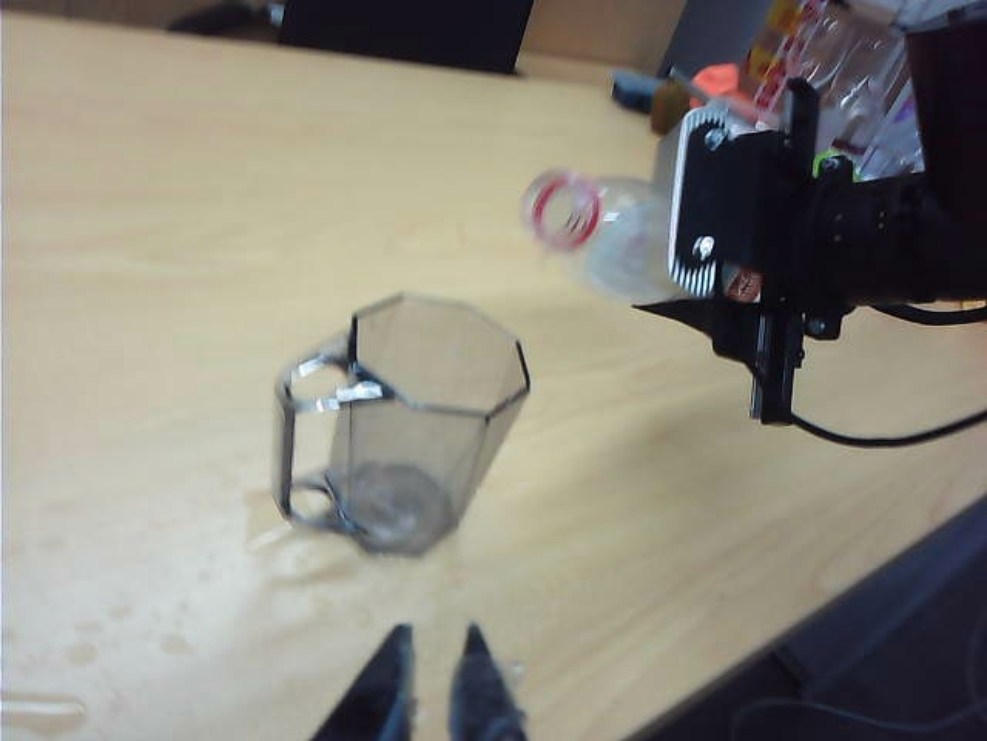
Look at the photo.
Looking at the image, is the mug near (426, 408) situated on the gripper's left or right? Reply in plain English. To center on the mug near (426, 408), the arm must translate left.
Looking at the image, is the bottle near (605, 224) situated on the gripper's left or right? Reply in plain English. To center on the bottle near (605, 224), the arm must translate right.
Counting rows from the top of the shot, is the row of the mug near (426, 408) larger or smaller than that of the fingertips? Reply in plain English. The row number is smaller for the mug near (426, 408).
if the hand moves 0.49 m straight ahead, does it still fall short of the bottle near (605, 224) nope
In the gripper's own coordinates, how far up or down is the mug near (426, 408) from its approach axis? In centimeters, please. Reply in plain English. The up/down offset of the mug near (426, 408) from the tool axis, in the tool frame, is 6 cm down.
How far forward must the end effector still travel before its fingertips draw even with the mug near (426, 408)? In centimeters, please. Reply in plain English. In the pointing direction, the distance still to close between the jaws and the mug near (426, 408) is 16 cm.
